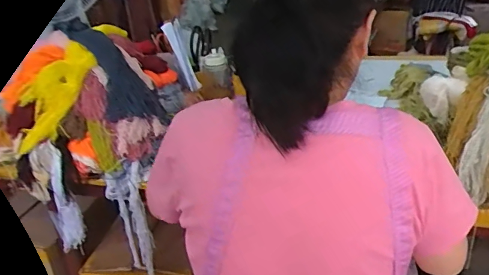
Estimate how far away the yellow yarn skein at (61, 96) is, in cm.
111.9
